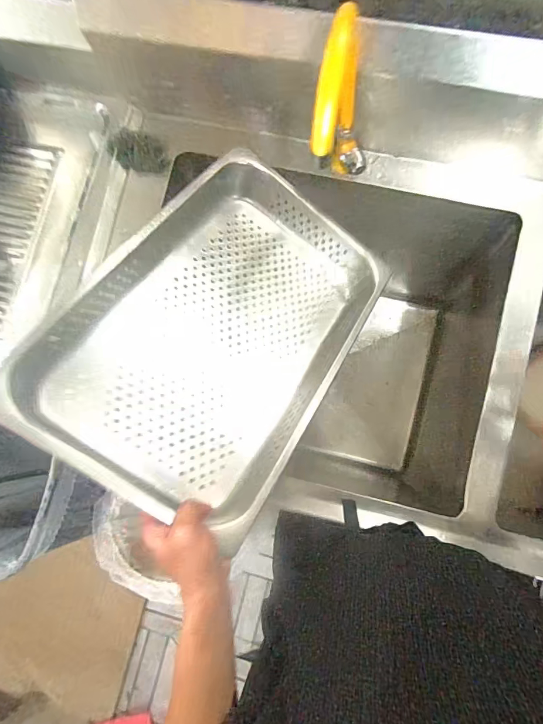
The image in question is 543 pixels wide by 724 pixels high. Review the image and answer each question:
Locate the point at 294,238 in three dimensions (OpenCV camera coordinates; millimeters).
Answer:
(42, -213, 699)

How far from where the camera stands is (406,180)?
69.8 centimetres

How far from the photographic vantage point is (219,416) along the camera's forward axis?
54.1 cm

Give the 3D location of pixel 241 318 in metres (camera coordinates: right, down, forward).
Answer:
(-0.045, -0.065, 0.615)

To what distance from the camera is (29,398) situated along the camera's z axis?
45.6 cm

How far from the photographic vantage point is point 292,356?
62.4cm

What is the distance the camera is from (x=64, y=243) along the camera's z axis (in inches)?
29.47

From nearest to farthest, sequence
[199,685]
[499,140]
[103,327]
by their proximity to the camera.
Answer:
[199,685], [103,327], [499,140]

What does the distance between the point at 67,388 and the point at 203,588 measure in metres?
0.287

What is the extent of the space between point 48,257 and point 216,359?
408 mm

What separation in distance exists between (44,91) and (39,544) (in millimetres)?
883

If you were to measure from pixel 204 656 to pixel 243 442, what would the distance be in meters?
0.253

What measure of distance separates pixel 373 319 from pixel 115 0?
83.1 centimetres

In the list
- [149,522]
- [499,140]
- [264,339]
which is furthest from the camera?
[499,140]

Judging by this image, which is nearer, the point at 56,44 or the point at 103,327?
the point at 103,327

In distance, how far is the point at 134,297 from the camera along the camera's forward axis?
21.52 inches

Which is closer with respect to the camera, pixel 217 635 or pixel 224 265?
pixel 217 635

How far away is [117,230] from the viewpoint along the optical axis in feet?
2.444

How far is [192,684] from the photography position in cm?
35.2

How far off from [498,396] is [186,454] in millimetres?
477

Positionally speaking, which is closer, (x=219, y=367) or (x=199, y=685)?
(x=199, y=685)

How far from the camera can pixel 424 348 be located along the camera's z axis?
3.565 ft

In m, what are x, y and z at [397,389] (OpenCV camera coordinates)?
(0.381, 0.085, 1.141)
